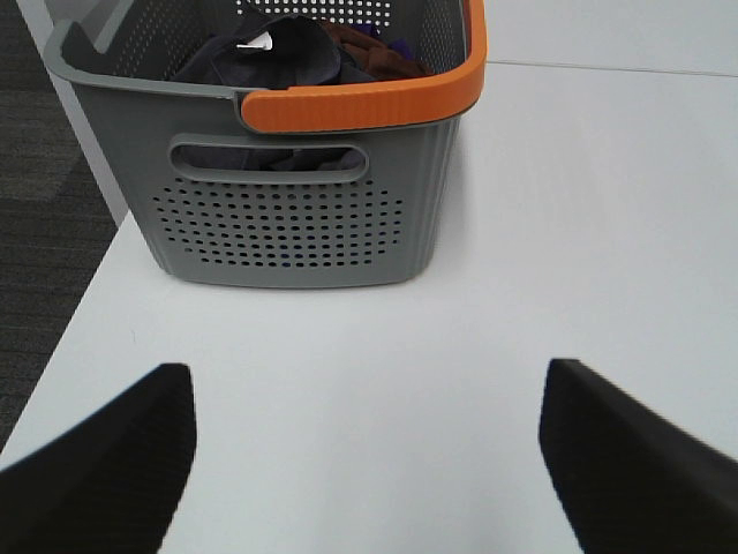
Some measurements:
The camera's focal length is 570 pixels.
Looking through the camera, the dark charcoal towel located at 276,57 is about 53.3 cm away.
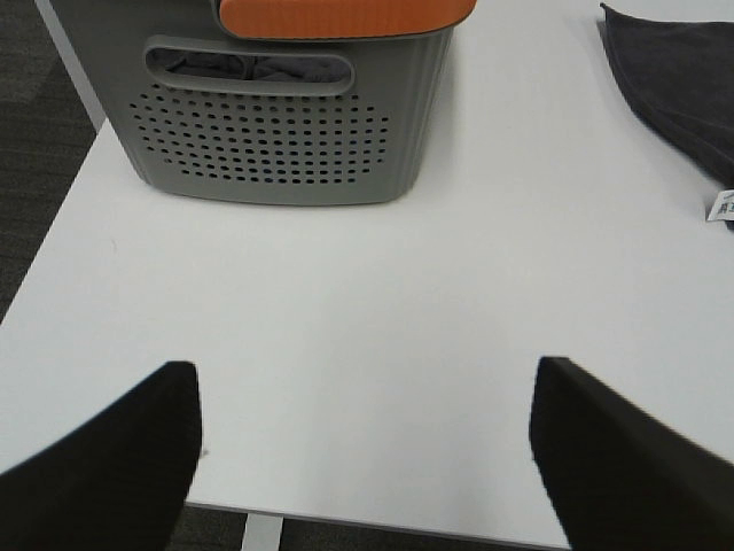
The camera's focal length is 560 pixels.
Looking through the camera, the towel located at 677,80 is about 56.1 cm away.
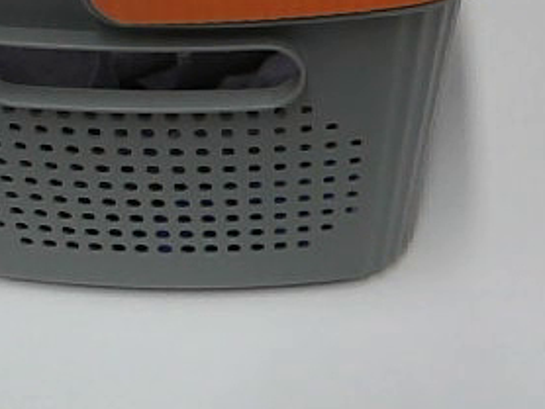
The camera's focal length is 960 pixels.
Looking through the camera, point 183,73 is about 36.3 cm away.
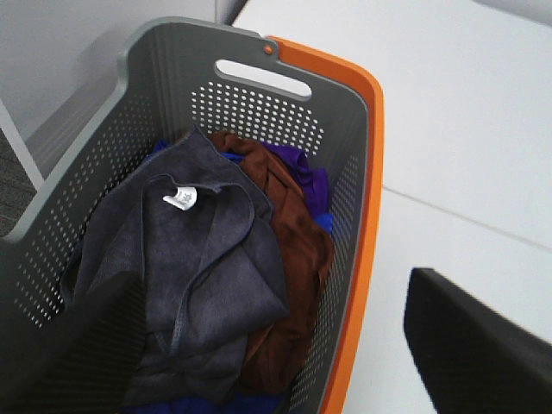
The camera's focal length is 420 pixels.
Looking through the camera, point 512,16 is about 94.2 cm away.
